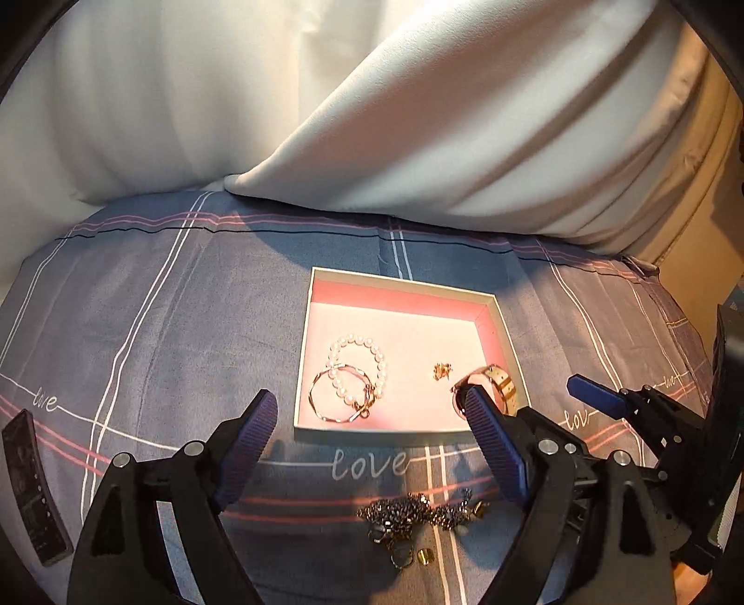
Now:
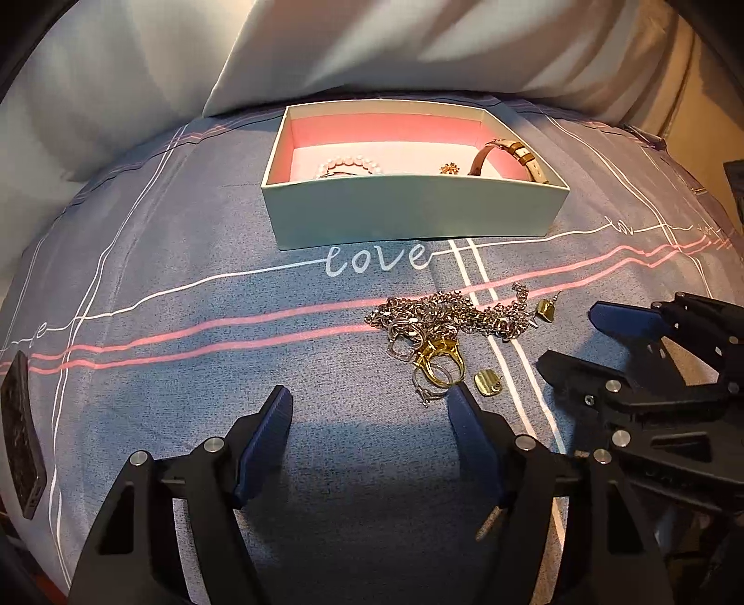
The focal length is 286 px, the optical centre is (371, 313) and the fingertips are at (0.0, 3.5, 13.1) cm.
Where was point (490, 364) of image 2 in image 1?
[430, 545]
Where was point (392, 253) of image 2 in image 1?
[381, 462]
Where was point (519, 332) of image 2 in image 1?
[456, 525]
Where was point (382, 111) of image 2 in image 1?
[398, 289]
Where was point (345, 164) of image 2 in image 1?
[356, 343]
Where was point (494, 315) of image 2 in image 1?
[442, 513]
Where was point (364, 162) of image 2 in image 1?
[373, 347]
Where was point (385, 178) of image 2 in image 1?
[384, 434]
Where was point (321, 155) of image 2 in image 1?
[335, 322]
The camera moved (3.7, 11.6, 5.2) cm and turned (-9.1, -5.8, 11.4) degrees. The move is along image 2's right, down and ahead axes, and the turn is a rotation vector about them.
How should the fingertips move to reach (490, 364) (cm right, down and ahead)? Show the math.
Match in image 1: (430, 545)
Lens distortion: too large to triangulate
Depth ≈ 13.5 cm
Right of the camera ≈ 6.1 cm
Down from the camera ≈ 2.6 cm
Offset = (right, down, depth) - fingertips = (6.1, 2.6, 13.5) - (0.0, 3.5, 13.1) = (6.1, -0.9, 0.4) cm
Between the fingers? no
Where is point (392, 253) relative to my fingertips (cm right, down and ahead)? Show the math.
Match in image 1: (381, 462)
Lens distortion: too large to triangulate
Depth ≈ 17.1 cm
Right of the camera = (x - centre x) × depth / focal length = (392 - 371) × 17.1 / 286 = 1.3 cm
Down from the camera = (y - centre y) × depth / focal length = (253 - 313) × 17.1 / 286 = -3.6 cm
Offset = (right, down, depth) - fingertips = (1.3, -3.6, 17.1) - (0.0, 3.5, 13.1) = (1.3, -7.1, 4.0) cm
Between the fingers? no
